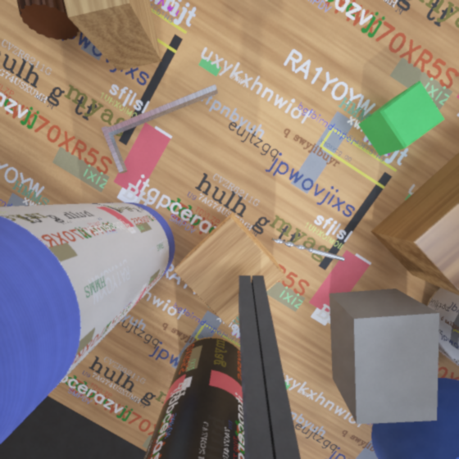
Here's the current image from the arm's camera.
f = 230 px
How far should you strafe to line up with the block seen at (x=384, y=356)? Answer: 8.1 cm to the right.
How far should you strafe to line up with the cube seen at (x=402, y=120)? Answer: 8.6 cm to the right.
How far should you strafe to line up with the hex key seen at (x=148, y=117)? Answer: 6.5 cm to the left.
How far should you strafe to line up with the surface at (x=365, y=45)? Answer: 7.7 cm to the right.
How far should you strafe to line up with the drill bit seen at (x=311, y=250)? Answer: 4.7 cm to the right.
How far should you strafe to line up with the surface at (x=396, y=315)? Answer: 8.6 cm to the right.
